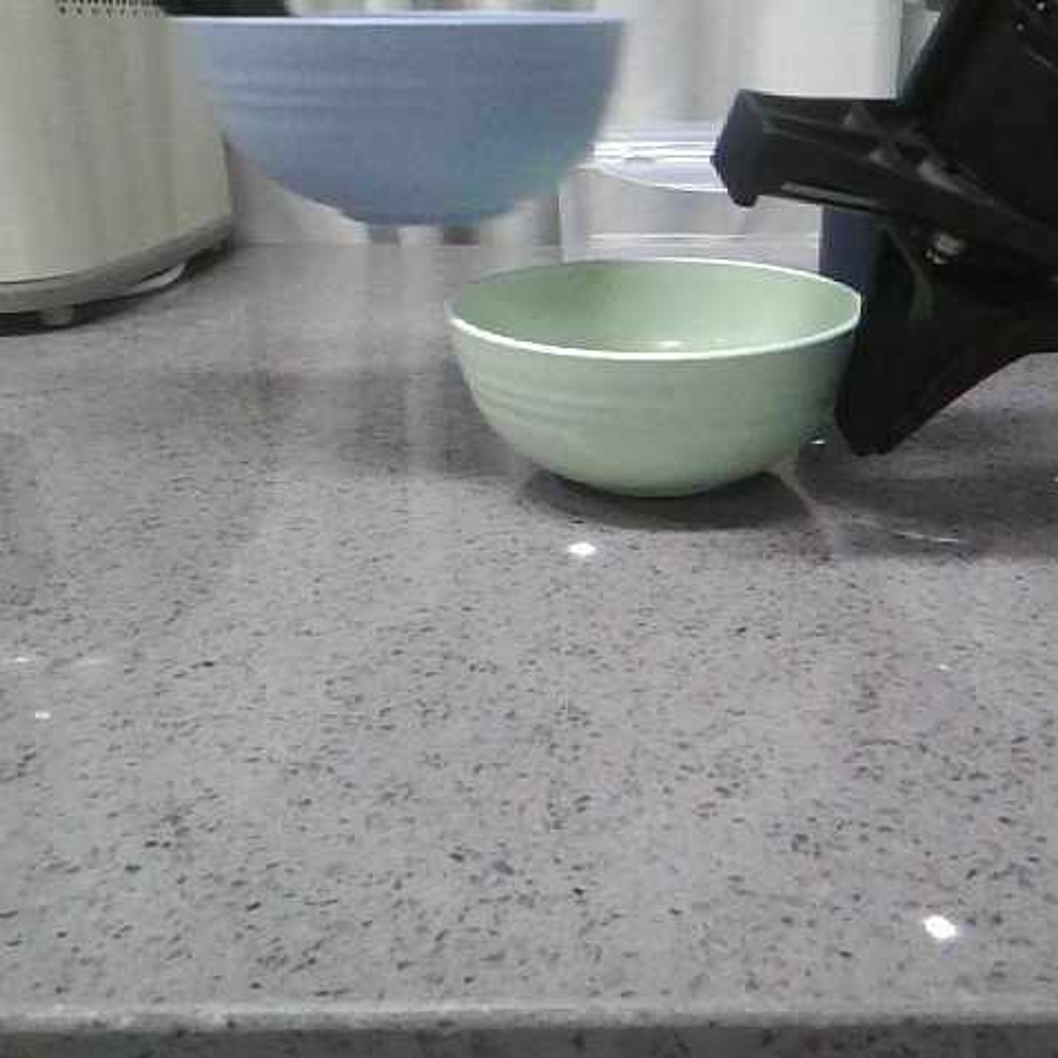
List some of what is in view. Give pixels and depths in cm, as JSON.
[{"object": "blue bowl", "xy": [389, 120], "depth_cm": 29.4}, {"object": "green bowl", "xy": [639, 375], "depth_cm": 29.1}, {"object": "clear plastic food container", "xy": [639, 198], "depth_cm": 75.0}, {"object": "cream toaster", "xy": [87, 160], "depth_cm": 51.7}, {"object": "blue saucepan", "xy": [850, 251], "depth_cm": 51.7}]
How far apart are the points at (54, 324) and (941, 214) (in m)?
0.454
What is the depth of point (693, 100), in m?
0.785
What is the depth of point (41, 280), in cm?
50.7
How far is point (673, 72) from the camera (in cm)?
73.5
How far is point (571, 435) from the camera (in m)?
0.308
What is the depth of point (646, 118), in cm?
73.4
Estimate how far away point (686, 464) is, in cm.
31.2
